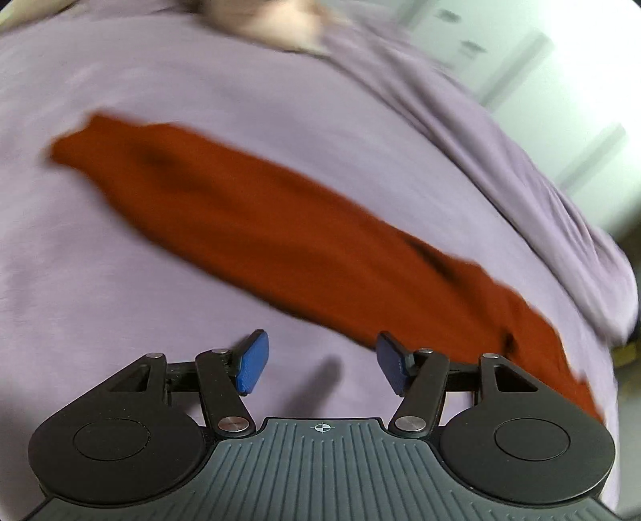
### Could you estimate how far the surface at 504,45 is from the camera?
126.9 cm

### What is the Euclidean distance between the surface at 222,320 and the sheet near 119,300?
5.9 cm

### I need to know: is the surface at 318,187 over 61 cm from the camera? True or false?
false

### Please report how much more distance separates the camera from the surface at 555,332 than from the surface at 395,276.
12.4 cm

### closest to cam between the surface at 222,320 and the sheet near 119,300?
the sheet near 119,300

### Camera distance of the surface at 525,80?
132.9 cm

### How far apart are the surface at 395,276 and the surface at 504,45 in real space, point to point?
209.4 cm

